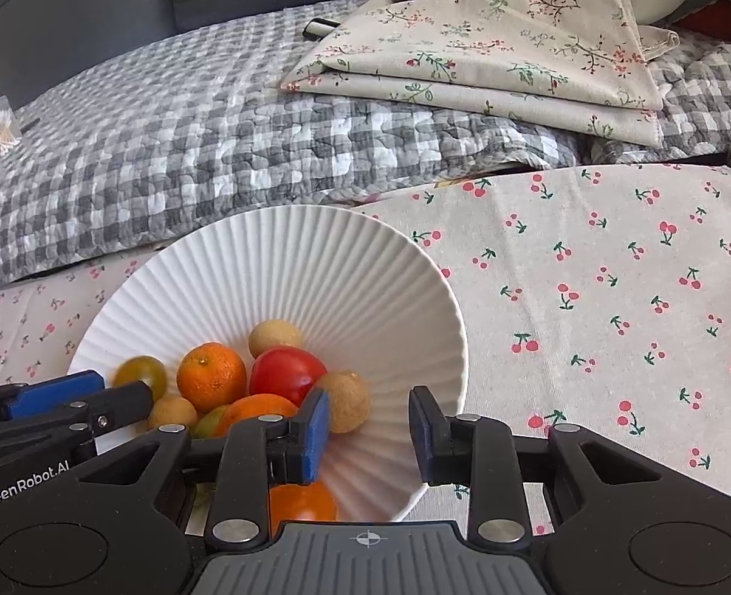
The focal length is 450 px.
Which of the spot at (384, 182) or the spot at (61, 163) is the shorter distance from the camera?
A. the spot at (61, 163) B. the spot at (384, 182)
B. the spot at (384, 182)
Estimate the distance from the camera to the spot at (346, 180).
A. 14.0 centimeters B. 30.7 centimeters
B. 30.7 centimeters
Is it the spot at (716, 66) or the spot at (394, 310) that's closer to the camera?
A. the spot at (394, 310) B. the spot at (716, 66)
A. the spot at (394, 310)
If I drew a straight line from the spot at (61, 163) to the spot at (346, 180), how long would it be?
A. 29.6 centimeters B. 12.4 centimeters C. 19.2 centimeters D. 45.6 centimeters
A. 29.6 centimeters
